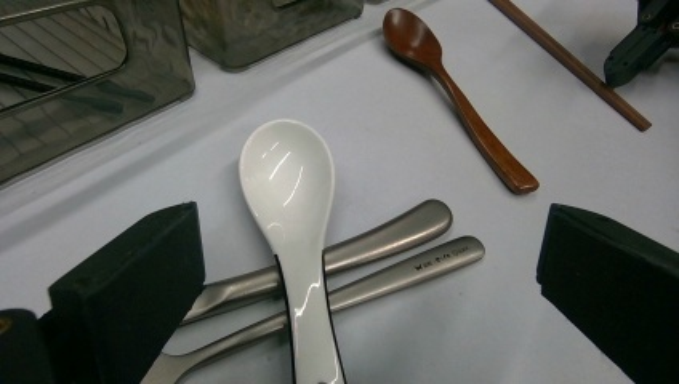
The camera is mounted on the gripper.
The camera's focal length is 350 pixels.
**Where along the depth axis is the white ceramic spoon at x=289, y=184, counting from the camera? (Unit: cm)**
I'd estimate 15.6 cm.

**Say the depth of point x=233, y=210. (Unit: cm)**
15.8 cm or so.

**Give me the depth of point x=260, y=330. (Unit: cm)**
Roughly 12.3 cm.

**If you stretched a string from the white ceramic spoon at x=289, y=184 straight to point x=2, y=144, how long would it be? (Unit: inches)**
My estimate is 4.6 in.

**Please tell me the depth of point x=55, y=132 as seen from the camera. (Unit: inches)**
Approximately 6.1 in.

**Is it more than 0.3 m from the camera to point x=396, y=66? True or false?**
False.

